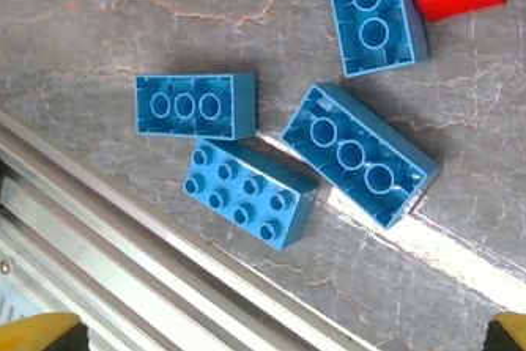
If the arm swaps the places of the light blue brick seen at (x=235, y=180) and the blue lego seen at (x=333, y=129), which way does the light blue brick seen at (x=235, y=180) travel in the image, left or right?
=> right
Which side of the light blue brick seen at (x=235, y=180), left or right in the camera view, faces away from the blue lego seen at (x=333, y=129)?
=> left
